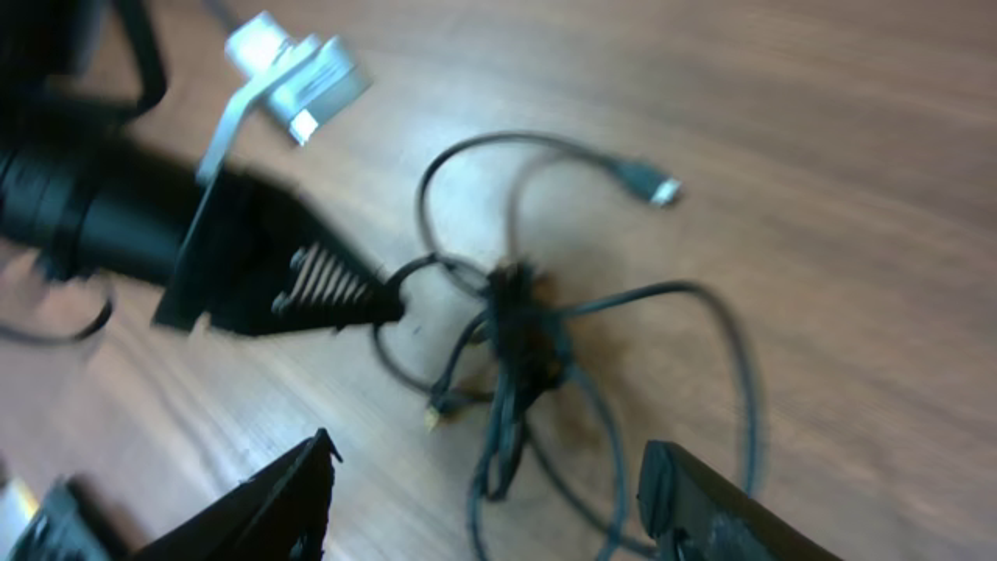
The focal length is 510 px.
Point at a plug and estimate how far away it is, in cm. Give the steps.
Position in the image: (656, 187)
Opposite edges: (610, 163), (677, 197)
Span in the image = sqrt((677 - 610)^2 + (197 - 163)^2) = 75 px
Real span ≈ 5.0 cm
Distance = focal length * real span / span in the image = 510 * 5.0 / 75 = 34.0 cm
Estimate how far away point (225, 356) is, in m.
0.45
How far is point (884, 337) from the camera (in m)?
0.27
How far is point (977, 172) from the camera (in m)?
0.27
